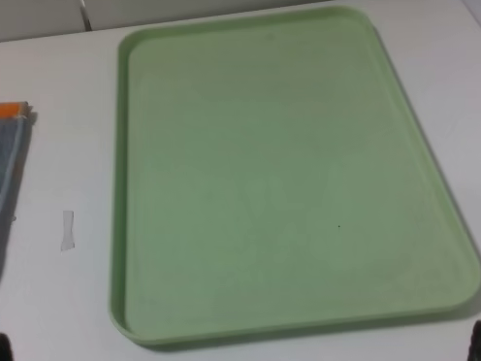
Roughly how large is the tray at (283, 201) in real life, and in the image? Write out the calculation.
Physical size ≈ 26.7 cm
Opposite edges: (115, 190), (429, 154)
Apparent size = √((429 − 115)² + (190 − 154)²) = 316 px
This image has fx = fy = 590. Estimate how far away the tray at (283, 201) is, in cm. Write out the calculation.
Depth = focal length × physical size / apparent size = 590 × 26.7 / 316 = 49.9 cm
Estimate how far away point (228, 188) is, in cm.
49.6
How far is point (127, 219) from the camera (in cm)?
48.1
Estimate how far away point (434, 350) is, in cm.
40.0
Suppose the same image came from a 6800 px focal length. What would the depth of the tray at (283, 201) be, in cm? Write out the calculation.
Depth = focal length × physical size / apparent size = 6800 × 26.7 / 316 = 574.6 cm
